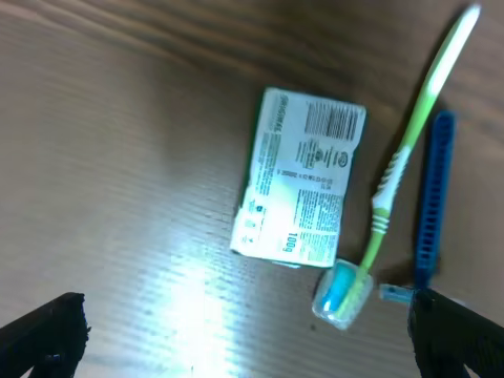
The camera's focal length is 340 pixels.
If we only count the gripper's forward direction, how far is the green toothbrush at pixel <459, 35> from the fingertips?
I'd say 0.132 m.
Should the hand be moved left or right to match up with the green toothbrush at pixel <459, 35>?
Right, judging by the image.
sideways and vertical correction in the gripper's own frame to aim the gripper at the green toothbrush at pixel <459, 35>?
Shift 0.120 m to the right and 0.067 m up.
